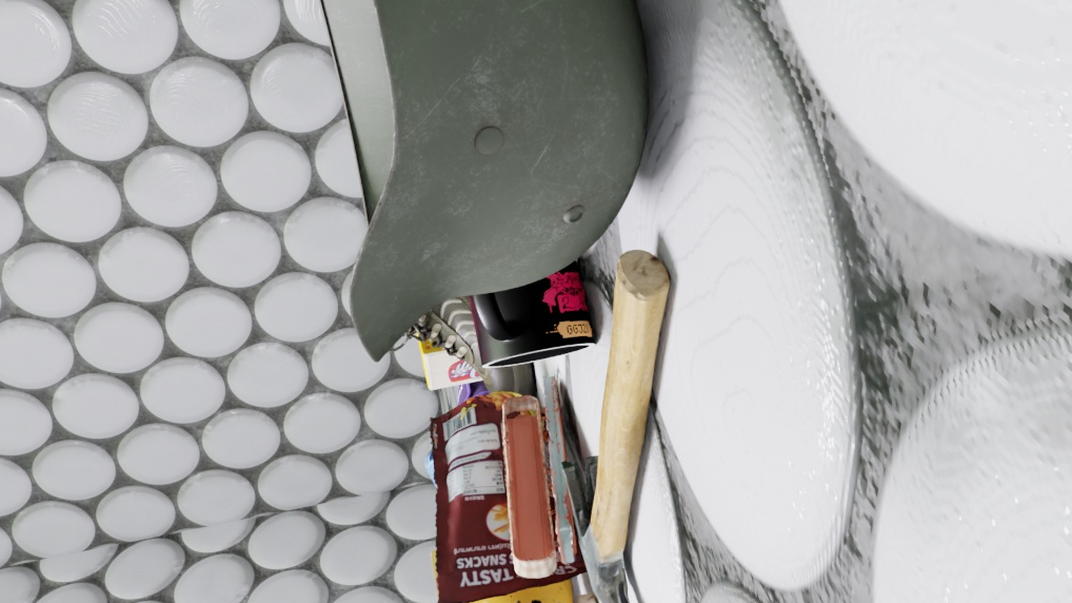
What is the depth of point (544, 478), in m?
0.774
